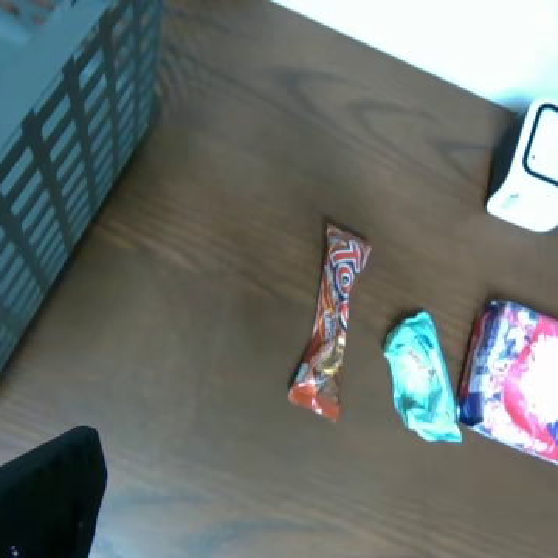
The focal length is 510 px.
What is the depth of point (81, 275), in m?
0.436
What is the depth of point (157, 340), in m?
0.436
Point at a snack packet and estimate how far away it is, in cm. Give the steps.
Location: (313, 392)
Opposite edges: (312, 410), (346, 233)
Size in pixels = √((346 − 312)² + (410 − 233)²) = 180 px
True size ≈ 16.8 cm
Depth = focal length × true size ÷ size in pixels = 510 × 16.8 ÷ 180 = 47.6 cm
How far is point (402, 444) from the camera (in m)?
0.470
